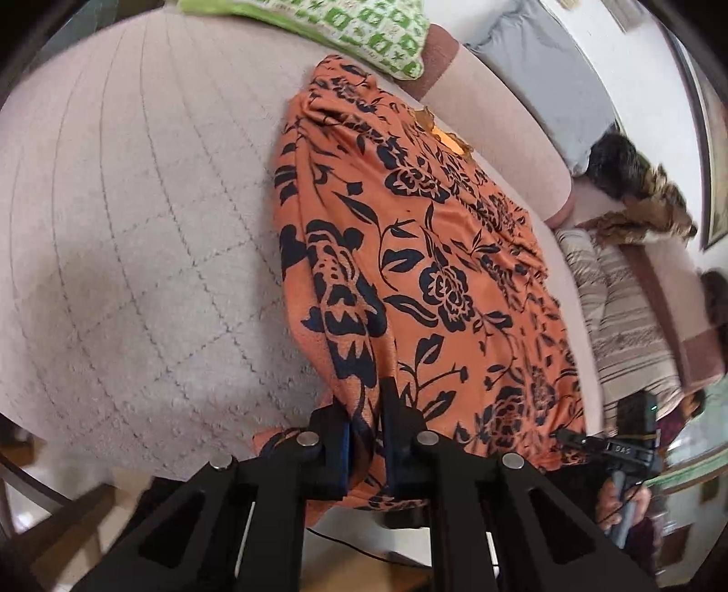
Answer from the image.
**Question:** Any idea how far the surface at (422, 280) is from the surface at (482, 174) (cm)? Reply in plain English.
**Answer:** distance from the surface at (422, 280) to the surface at (482, 174) is roughly 32.5 cm

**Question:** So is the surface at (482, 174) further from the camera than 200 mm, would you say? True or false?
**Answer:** True

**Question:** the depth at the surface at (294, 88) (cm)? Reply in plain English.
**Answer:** The surface at (294, 88) sits 22.2 cm from the camera.

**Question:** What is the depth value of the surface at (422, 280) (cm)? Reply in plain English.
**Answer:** The range from the camera to the surface at (422, 280) is 18.1 cm.

